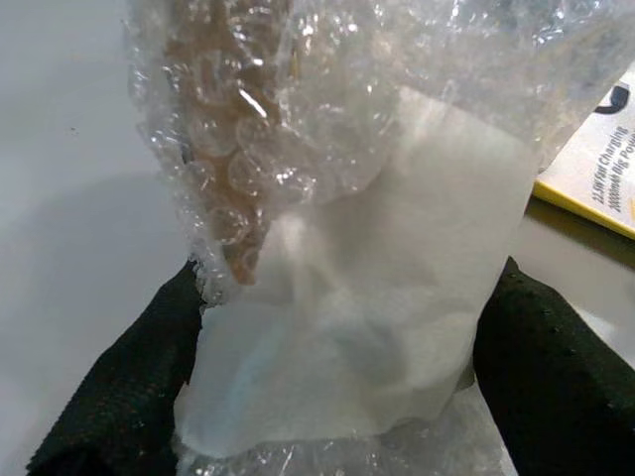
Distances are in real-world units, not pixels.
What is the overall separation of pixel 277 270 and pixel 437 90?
41mm

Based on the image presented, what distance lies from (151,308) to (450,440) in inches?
2.83

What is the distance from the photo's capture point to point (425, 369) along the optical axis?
66 millimetres

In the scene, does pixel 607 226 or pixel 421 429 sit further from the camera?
pixel 607 226

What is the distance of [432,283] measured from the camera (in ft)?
0.212

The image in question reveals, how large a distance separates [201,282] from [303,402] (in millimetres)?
26

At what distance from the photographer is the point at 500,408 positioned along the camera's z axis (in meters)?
0.074

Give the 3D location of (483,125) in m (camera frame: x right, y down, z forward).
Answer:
(0.027, -0.017, 0.065)

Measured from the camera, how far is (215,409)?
2.42 inches

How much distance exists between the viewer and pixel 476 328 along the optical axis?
0.071 m

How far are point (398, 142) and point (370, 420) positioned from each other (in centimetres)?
4.6

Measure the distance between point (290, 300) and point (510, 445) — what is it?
48 mm

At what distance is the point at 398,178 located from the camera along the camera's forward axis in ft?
0.222

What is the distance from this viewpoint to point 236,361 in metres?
0.063

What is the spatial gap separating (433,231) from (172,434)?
5.0 cm

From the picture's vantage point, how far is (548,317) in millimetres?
68

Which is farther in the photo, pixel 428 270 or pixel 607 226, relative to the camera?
pixel 607 226

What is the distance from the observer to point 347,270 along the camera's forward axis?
67 mm

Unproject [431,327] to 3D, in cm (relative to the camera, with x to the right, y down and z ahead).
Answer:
(1.8, 1.5, 6.5)

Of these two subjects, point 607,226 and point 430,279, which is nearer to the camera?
point 430,279

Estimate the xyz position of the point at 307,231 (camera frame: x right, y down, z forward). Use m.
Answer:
(-0.002, 0.000, 0.068)
